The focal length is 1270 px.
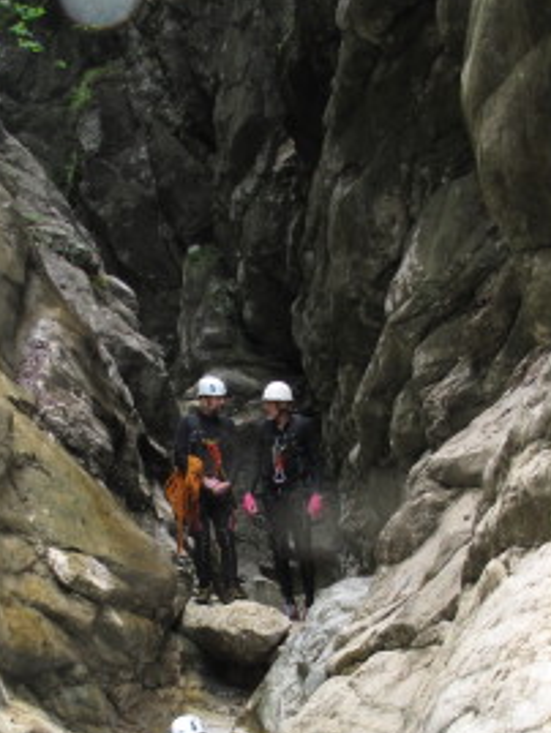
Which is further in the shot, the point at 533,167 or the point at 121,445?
the point at 121,445

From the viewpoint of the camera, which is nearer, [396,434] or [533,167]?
[533,167]

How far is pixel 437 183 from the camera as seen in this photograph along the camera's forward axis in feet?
58.7

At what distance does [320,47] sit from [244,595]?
939 cm

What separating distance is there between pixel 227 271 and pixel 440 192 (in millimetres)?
14297

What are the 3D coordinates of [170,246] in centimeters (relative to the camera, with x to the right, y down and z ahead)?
(-280, -312, 3418)

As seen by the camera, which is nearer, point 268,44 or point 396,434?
point 396,434

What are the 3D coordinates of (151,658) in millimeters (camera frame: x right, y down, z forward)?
(-1653, 3896, 16608)

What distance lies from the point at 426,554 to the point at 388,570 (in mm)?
1418

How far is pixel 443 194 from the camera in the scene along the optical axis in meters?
17.0

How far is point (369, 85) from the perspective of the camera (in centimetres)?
1908

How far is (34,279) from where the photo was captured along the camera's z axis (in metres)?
20.0

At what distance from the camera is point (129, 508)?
19.7m

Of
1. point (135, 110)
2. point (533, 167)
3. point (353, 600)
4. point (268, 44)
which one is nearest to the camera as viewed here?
point (533, 167)

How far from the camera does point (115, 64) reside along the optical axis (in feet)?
117

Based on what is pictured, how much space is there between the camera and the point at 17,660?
13844mm

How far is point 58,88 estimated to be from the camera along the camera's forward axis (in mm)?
36154

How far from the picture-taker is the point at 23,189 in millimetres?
24112

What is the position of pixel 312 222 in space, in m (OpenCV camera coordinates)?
(0.60, -2.41, 22.17)

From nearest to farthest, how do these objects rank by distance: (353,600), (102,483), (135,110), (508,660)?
(508,660), (353,600), (102,483), (135,110)

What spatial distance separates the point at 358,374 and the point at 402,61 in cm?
515

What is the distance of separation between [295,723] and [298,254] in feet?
52.4

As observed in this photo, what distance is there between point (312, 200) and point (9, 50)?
17.6m
